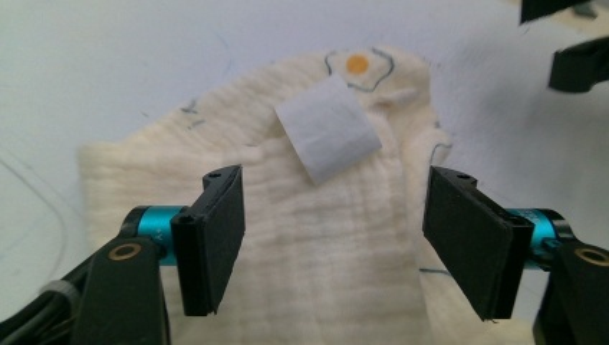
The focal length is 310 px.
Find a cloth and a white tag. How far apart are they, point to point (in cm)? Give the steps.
Cloth: at (323, 288), depth ~ 11.9 cm
White tag: at (328, 127), depth ~ 10.2 cm
Difference across the image ~ 5.9 cm
Depth difference = 11.9 - 10.2 = 1.7 cm
Distance = sqrt(difference across the image**2 + depth difference**2) = sqrt(5.9**2 + 1.7**2) = 6.1 cm
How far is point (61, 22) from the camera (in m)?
0.20
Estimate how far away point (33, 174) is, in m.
0.15
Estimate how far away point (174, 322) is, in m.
0.10
